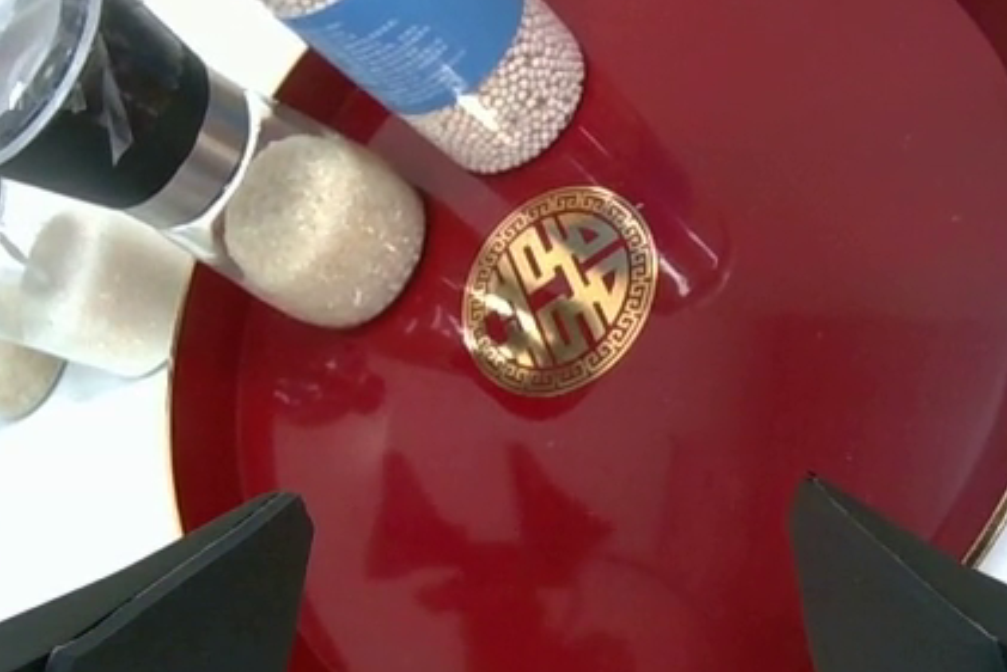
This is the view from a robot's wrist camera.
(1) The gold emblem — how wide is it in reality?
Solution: 6.9 centimeters.
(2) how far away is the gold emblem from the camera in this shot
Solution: 29.5 centimeters.
